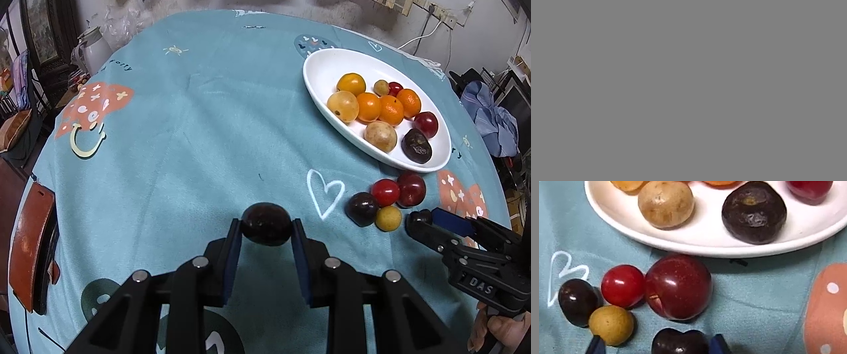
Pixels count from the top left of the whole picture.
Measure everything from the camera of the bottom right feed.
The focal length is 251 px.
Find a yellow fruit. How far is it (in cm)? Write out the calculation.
Location: (611, 325)
Edges: (590, 314), (632, 335)
Size in pixels = √((632 - 590)² + (335 - 314)²) = 47 px
True size ≈ 2.8 cm
Distance from the camera = focal length × true size / size in pixels = 251 × 2.8 / 47 = 15.0 cm
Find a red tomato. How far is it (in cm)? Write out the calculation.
Location: (622, 285)
Edges: (617, 306), (630, 264)
Size in pixels = √((630 - 617)² + (306 - 264)²) = 44 px
True size ≈ 2.7 cm
Distance from the camera = focal length × true size / size in pixels = 251 × 2.7 / 44 = 15.4 cm
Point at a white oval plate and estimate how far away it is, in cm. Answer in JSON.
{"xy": [845, 207], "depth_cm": 13.2}
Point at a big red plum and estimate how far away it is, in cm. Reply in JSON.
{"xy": [677, 286], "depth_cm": 13.2}
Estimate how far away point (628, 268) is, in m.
0.154
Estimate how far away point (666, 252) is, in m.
0.178
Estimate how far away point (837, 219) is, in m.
0.124
